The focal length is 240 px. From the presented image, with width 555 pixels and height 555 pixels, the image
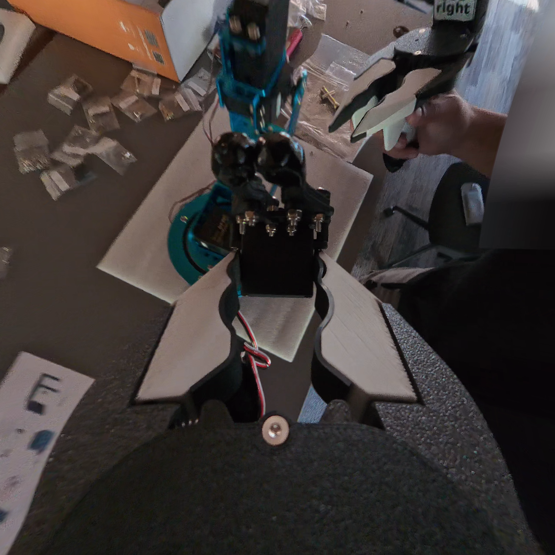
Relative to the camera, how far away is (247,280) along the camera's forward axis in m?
0.130

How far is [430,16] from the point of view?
0.471 metres

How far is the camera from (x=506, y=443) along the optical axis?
221 mm

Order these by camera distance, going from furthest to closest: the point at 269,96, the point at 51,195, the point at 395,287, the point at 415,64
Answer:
the point at 395,287, the point at 51,195, the point at 415,64, the point at 269,96

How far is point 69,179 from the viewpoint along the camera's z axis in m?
0.335

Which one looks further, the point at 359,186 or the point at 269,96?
the point at 359,186

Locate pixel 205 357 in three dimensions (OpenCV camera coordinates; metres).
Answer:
(-0.021, 0.024, 0.072)

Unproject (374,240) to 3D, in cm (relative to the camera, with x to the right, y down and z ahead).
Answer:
(62.8, -23.6, 154.2)

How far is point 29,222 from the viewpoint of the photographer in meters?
0.320

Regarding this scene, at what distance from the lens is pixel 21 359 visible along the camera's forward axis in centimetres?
28.5

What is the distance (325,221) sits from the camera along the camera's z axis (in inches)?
4.80

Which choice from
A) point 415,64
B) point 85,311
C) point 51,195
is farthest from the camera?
point 51,195

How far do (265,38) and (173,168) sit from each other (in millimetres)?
268

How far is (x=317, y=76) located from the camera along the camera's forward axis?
1.361 feet

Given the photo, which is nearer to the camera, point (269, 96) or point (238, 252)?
point (238, 252)

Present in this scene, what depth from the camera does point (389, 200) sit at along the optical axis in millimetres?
1606

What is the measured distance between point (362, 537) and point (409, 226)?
1.813 metres

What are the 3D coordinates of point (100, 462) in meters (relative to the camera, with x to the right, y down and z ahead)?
(-0.037, 0.038, 0.050)

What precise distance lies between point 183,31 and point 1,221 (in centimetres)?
36.4

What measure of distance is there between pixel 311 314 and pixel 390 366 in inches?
10.13

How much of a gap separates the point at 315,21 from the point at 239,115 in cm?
45.1

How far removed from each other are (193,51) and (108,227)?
0.315m

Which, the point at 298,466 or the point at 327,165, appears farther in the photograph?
the point at 327,165
